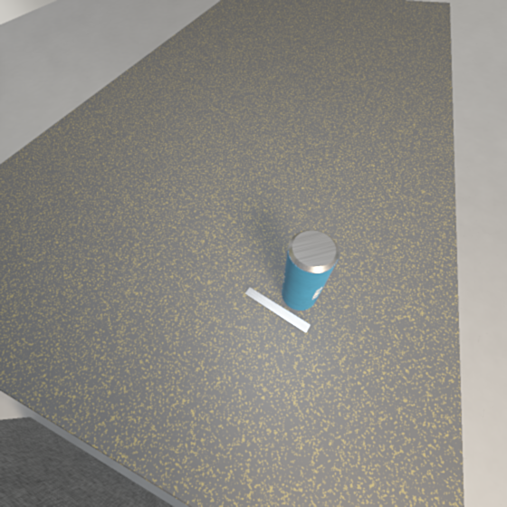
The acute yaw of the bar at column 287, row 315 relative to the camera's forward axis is 51°.
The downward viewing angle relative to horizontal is 59°.
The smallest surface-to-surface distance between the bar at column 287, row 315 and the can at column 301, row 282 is 0.6 centimeters.
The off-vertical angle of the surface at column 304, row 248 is 90°.
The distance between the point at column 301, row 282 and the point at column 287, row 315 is 9.8 centimeters.
